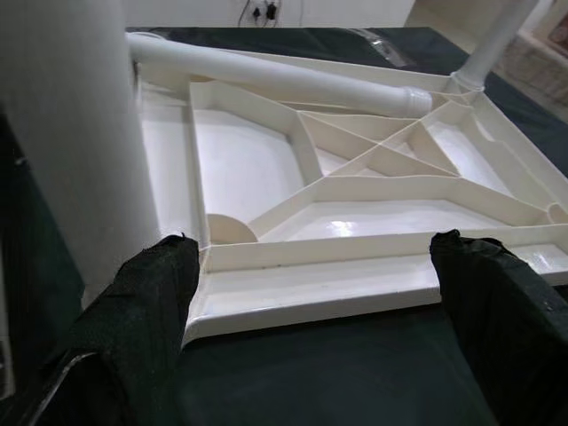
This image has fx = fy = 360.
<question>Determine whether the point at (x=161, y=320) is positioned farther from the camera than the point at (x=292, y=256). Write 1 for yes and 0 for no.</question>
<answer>0</answer>
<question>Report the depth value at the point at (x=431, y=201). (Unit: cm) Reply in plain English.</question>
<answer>Relative to the camera, the point at (x=431, y=201) sits at a depth of 32.0 cm.</answer>
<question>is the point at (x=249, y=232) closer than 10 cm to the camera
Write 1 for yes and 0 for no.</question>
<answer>0</answer>
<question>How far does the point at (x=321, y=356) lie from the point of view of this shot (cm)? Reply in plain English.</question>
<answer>The point at (x=321, y=356) lies at roughly 22.8 cm from the camera.</answer>
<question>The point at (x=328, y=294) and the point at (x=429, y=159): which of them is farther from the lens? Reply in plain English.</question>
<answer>Between the point at (x=328, y=294) and the point at (x=429, y=159), the more distant from the lens is the point at (x=429, y=159).</answer>
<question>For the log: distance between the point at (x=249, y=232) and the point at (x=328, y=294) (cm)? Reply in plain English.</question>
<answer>The distance of the point at (x=249, y=232) from the point at (x=328, y=294) is about 6.5 cm.</answer>
